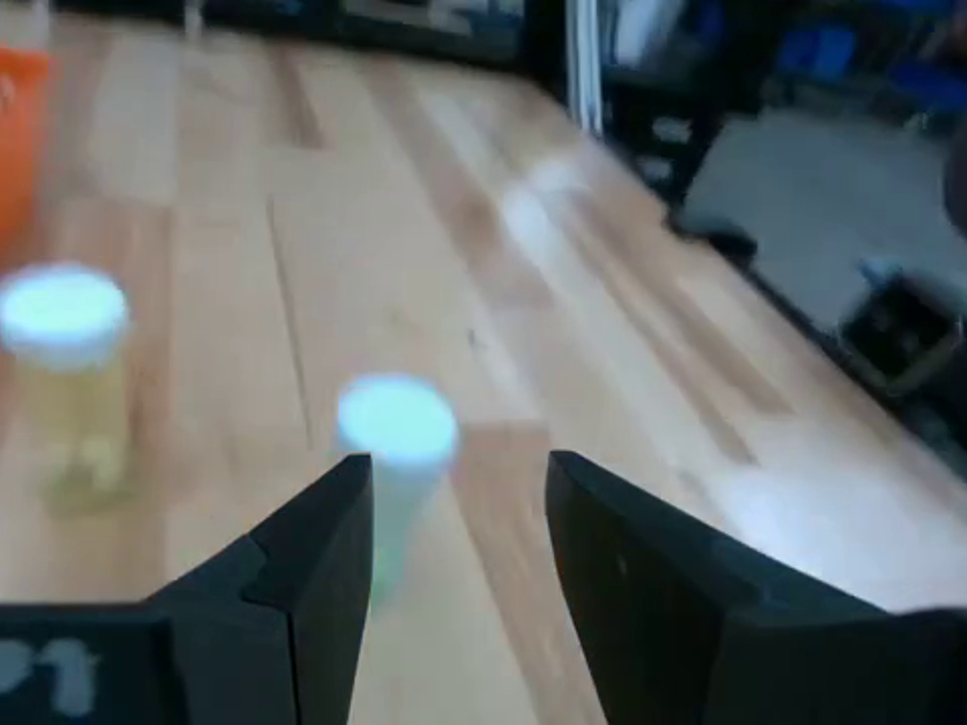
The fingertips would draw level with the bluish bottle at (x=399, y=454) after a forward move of 2.3 cm.
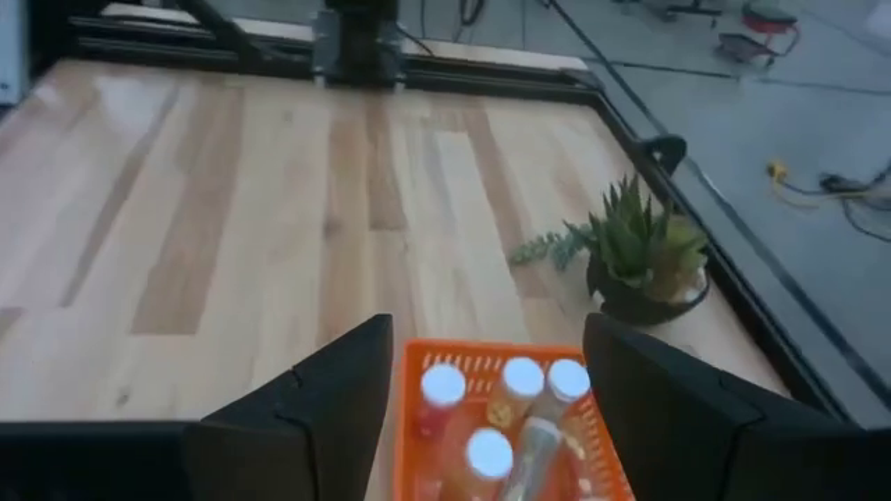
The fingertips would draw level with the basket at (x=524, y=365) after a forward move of 15.0 cm.
